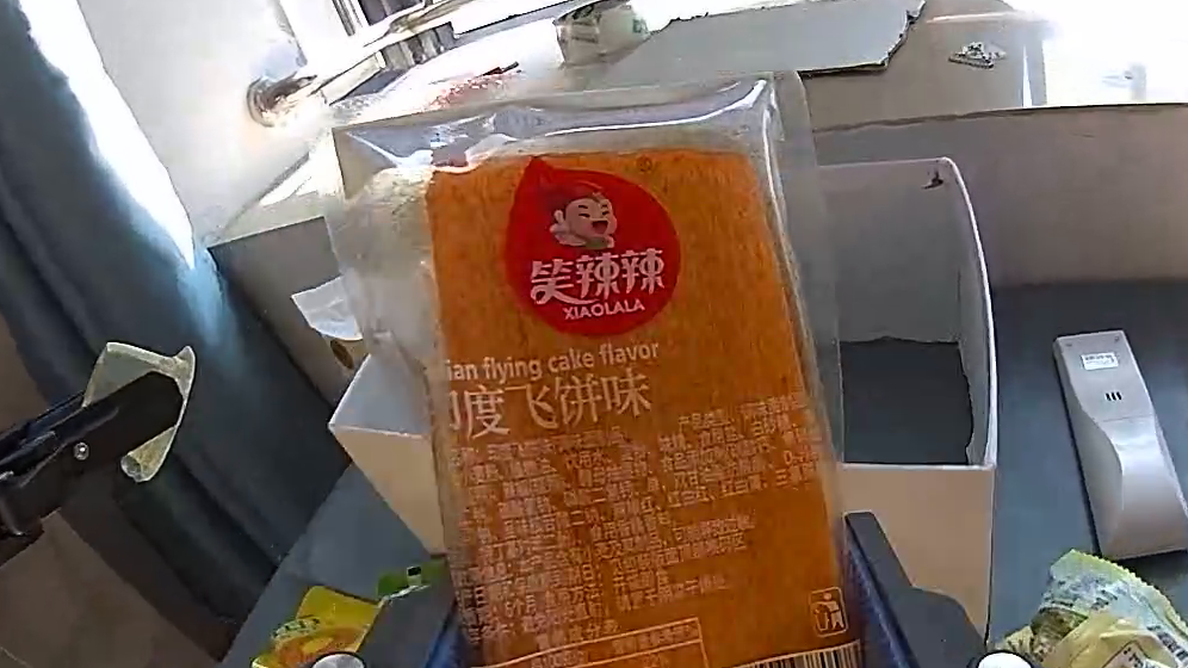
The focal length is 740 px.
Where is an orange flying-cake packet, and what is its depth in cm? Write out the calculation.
Pixel: (629, 434)
Opposite edges: (453, 570), (833, 506)
Apparent size = √((833 − 453)² + (570 − 506)²) = 385 px
Actual size ≈ 5.3 cm
Depth = focal length × actual size / apparent size = 740 × 5.3 / 385 = 10.2 cm
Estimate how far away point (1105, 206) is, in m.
0.38
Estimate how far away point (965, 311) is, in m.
0.34
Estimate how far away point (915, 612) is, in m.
0.09
